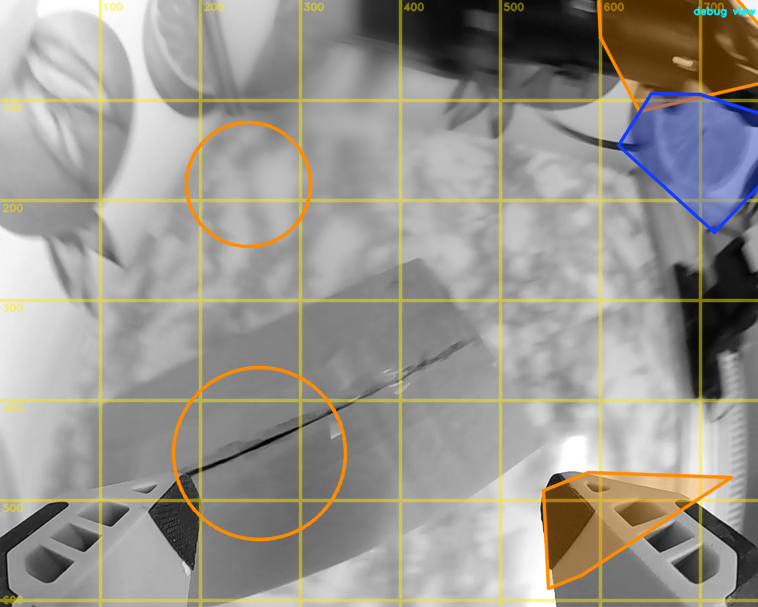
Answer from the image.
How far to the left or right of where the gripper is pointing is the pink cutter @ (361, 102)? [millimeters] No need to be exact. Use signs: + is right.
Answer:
+8
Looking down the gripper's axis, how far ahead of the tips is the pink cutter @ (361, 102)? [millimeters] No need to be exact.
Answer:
159
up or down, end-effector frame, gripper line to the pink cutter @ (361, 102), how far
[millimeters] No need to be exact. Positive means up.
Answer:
+91
